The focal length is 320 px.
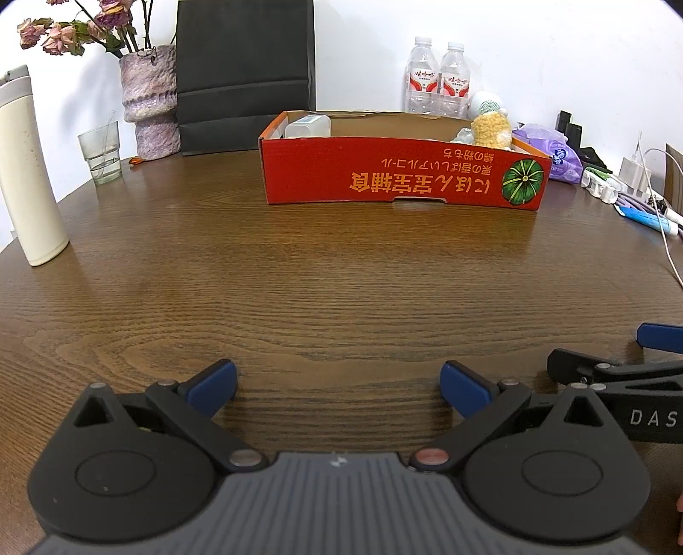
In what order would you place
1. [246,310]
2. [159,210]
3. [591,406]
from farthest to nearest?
[159,210]
[246,310]
[591,406]

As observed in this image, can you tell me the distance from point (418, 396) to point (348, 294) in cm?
8.5

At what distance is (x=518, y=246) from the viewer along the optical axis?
264 millimetres

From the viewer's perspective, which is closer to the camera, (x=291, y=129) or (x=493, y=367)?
(x=493, y=367)

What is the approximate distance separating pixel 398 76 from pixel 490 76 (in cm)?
20.7

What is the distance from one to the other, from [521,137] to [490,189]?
24.4 centimetres

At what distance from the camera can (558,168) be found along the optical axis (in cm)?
43.9

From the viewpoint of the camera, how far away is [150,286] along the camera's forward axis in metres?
0.212

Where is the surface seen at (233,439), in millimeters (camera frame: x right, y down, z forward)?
(-25, 36, 65)

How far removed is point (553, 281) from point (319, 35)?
1.980 feet

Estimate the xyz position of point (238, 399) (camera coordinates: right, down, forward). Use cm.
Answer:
(-5.0, 5.6, 14.4)

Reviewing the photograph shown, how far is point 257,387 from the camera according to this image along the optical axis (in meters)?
0.150

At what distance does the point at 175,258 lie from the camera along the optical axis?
0.242 m

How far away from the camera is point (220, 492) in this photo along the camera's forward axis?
4.6 cm

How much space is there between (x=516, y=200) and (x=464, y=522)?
36.8 cm

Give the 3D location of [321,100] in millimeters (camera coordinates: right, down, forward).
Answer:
(-40, -383, 579)

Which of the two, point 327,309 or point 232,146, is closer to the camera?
point 327,309

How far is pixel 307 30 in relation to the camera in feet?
1.322

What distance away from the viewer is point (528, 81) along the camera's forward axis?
0.510 m

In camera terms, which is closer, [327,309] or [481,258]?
[327,309]

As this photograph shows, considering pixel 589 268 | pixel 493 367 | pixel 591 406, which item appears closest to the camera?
pixel 591 406

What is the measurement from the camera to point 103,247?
262 mm

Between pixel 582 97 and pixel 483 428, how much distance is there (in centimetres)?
86.0
